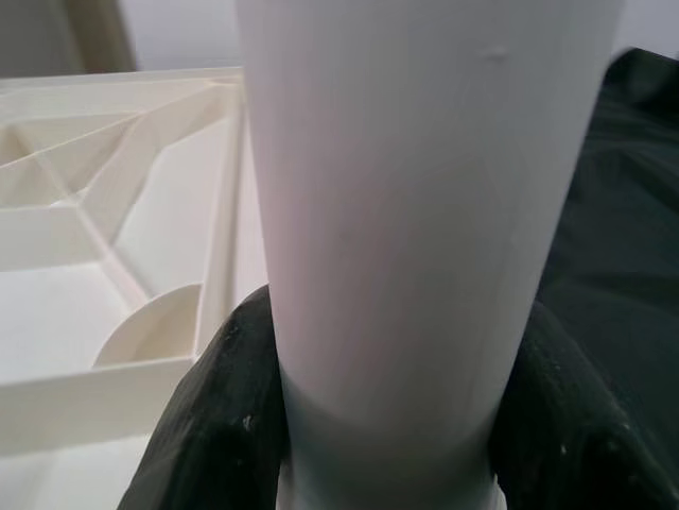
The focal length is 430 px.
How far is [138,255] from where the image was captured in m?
0.218

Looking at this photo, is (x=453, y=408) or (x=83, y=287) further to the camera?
(x=83, y=287)

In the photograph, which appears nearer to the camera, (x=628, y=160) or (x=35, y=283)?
(x=35, y=283)

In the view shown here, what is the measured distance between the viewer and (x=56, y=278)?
0.220 meters

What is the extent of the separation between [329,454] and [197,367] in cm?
2.4

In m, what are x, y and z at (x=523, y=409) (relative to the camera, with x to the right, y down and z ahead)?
(0.026, 0.022, 0.060)

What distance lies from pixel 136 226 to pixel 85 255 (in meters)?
0.032

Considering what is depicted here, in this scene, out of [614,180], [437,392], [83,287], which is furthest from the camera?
[614,180]

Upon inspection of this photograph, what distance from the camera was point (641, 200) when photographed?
274 mm

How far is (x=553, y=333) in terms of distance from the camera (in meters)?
0.064

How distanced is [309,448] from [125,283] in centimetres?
16.4

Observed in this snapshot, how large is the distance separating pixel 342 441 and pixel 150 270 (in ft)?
0.557

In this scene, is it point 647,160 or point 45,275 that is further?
point 647,160

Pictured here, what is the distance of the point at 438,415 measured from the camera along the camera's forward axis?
5.7cm

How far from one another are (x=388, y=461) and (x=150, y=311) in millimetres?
119

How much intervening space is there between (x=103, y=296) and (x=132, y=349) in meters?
0.075

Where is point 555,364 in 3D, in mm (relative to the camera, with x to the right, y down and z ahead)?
(30, 16, 59)

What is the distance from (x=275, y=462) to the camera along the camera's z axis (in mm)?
62

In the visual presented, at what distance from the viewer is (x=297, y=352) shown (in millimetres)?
59

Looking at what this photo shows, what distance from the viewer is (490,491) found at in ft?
0.232

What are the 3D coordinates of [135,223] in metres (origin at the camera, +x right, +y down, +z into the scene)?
(-0.118, -0.015, 0.249)

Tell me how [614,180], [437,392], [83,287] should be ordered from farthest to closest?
[614,180] → [83,287] → [437,392]

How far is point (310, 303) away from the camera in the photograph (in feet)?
0.177
